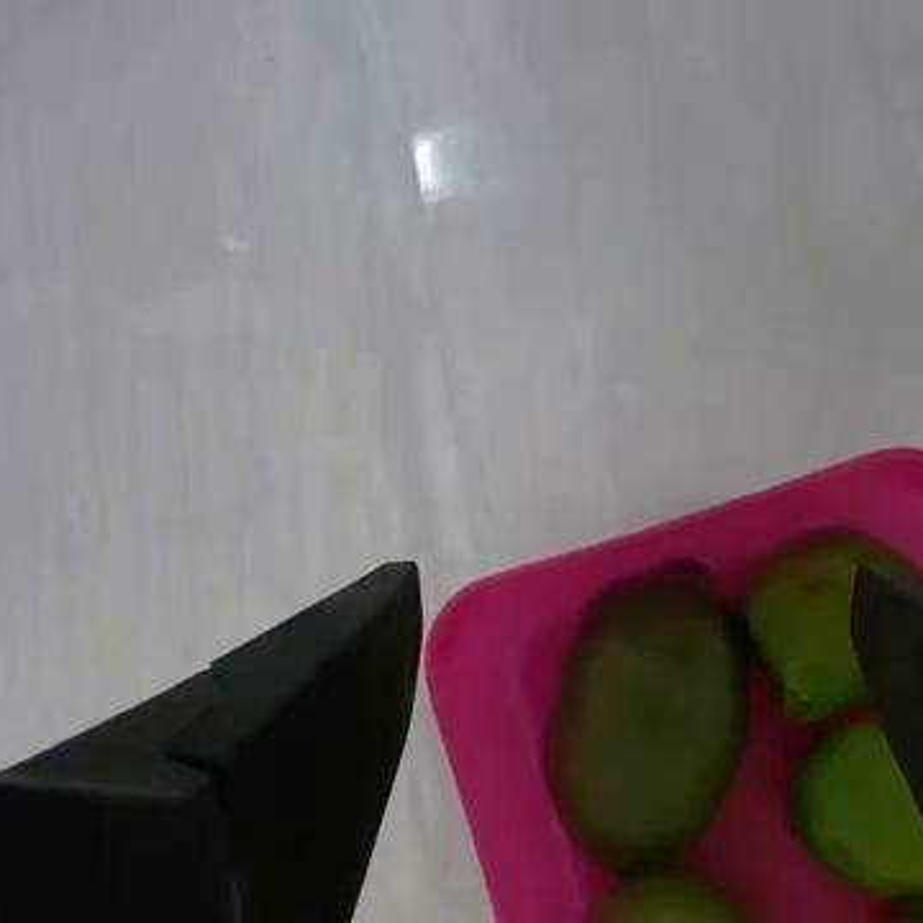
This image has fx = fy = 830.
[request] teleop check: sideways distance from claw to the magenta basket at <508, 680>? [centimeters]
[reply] 2.4 cm left
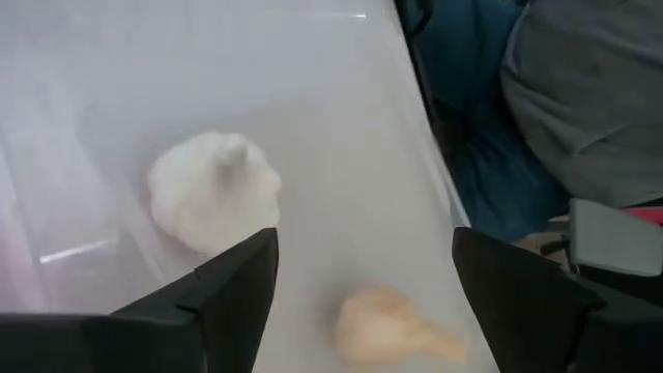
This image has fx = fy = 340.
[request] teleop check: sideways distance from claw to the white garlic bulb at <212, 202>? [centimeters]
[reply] 7.1 cm left
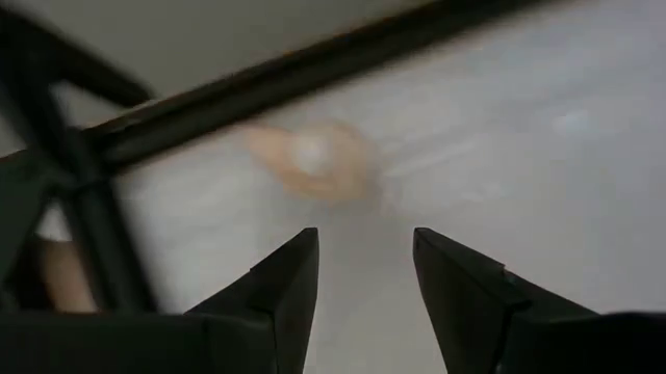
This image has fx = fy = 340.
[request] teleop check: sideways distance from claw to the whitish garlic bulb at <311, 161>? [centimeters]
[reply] 2.3 cm left
